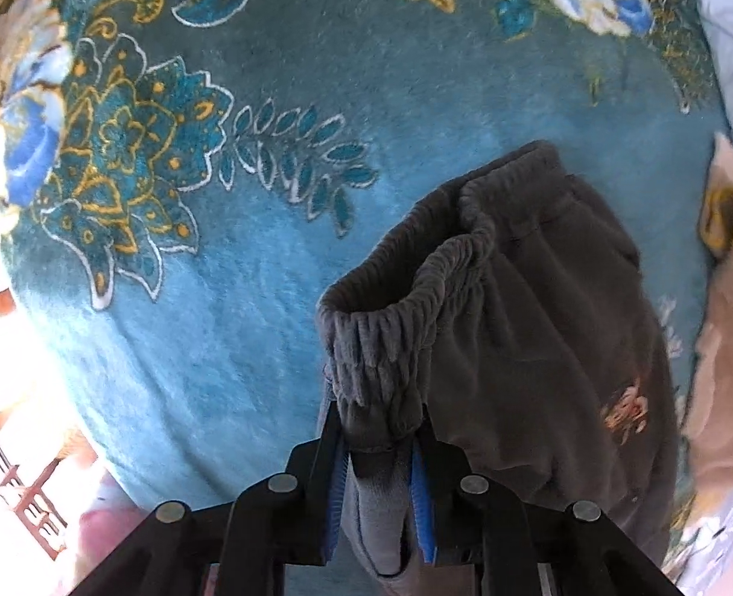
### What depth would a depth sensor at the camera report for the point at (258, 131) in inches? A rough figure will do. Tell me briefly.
8 in or so.

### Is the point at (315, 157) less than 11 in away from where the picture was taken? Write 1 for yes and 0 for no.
1

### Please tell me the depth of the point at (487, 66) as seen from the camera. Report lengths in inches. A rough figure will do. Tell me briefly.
Its depth is about 9 in.

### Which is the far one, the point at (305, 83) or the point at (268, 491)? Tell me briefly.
The point at (305, 83), I'd say.

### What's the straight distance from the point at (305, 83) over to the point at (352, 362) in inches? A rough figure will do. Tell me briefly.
It's about 7 in.

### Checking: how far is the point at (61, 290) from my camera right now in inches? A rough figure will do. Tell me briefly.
The point at (61, 290) sits about 8 in away.

